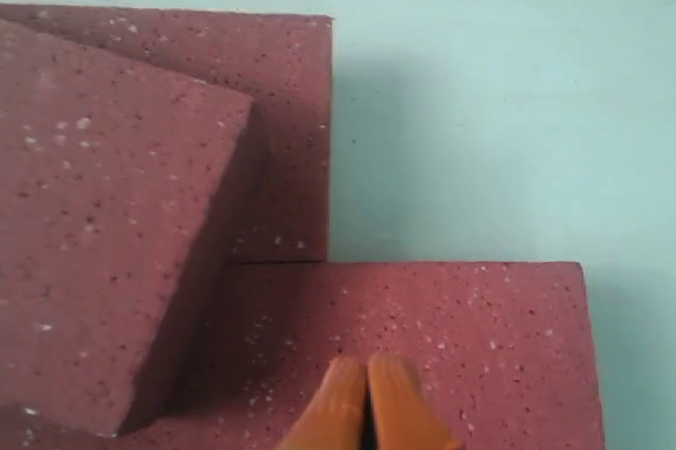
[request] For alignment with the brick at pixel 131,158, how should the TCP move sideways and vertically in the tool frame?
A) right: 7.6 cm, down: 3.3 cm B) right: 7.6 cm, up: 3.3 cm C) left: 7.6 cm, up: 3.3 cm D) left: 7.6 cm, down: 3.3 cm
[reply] C) left: 7.6 cm, up: 3.3 cm
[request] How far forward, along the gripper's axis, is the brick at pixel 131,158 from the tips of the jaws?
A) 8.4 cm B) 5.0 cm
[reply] A) 8.4 cm
